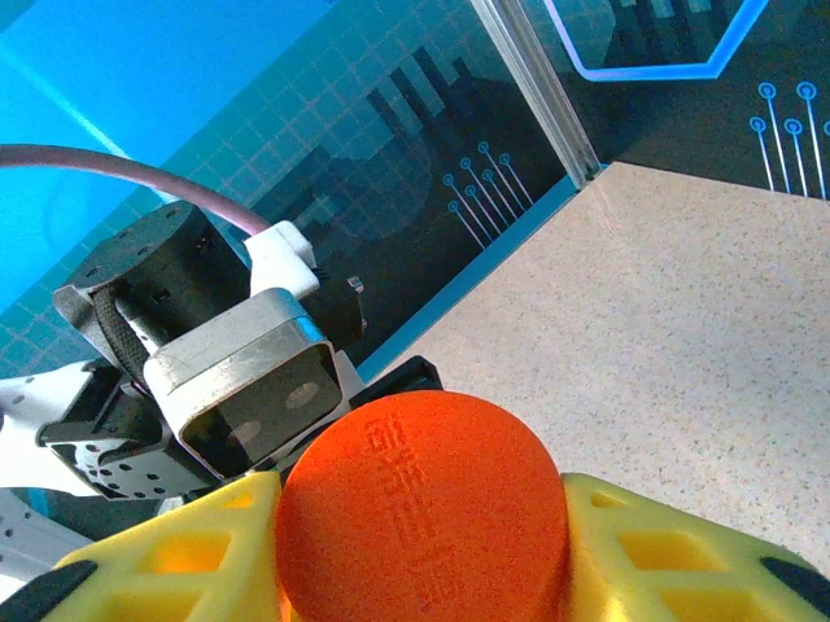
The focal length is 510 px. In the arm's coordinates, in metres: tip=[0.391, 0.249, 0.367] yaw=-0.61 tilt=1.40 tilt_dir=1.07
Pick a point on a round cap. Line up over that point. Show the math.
Round cap: at (422, 518)
Going straight down, the gripper lands at: (424, 504)
Offset right in the image ≈ 0.007 m
Offset up in the image ≈ -0.011 m
Image right, in the arm's axes = (cos(yaw), sin(yaw)) = (cos(-0.61), sin(-0.61)) = (0.820, -0.573)
Image up, in the arm's axes = (-sin(yaw), cos(yaw)) = (0.573, 0.820)
Move = offset right × image right + offset up × image up = 0.007 × (0.820, -0.573) + (-0.011) × (0.573, 0.820) = (-0.001, -0.013) m
New position = tip + move = (0.391, 0.249) + (-0.001, -0.013) = (0.390, 0.236) m
Distance to move = √((-0.001)² + (-0.013)²) = 0.013 m
Already lined up (within 0.02 m)? 0.013 < 0.02, so yes
